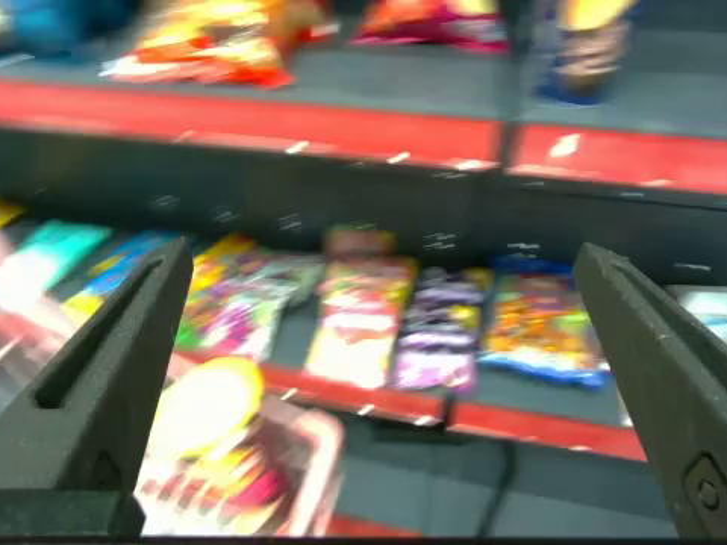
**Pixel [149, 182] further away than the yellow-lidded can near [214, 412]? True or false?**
true

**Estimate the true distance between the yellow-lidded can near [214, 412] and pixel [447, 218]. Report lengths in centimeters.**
About 59.0cm.

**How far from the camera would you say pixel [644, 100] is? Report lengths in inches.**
17.3in from the camera.

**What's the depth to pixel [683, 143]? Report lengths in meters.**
0.395m from the camera.

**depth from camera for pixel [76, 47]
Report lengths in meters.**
Maybe 0.532m.

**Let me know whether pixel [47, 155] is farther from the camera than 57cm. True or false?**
true

